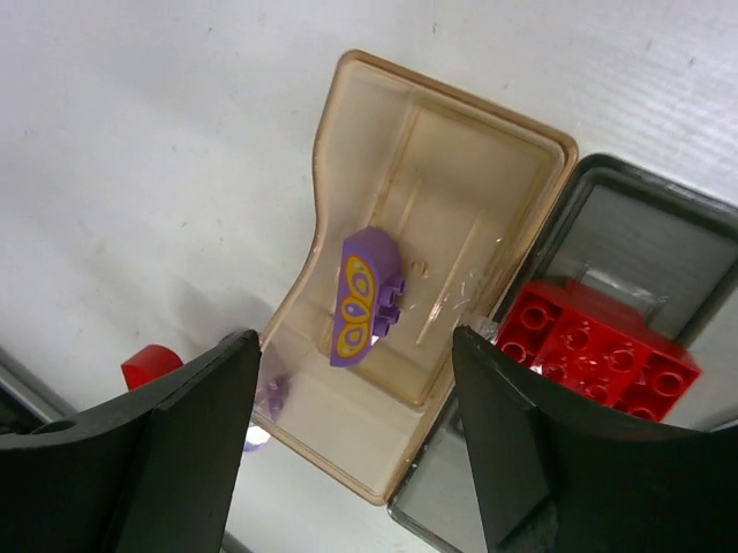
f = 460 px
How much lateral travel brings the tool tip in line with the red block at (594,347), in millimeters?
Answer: Right 83 mm.
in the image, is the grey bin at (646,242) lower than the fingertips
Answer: No.
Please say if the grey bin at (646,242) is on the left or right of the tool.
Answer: Right.
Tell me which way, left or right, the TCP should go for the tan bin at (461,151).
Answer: Right.
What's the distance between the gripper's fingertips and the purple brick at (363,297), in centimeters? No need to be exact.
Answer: About 5 cm.
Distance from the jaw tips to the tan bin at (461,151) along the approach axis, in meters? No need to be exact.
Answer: About 0.09 m.
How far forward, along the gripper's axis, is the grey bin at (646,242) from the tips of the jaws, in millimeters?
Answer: About 44 mm.
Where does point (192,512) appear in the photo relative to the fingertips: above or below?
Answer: Below.
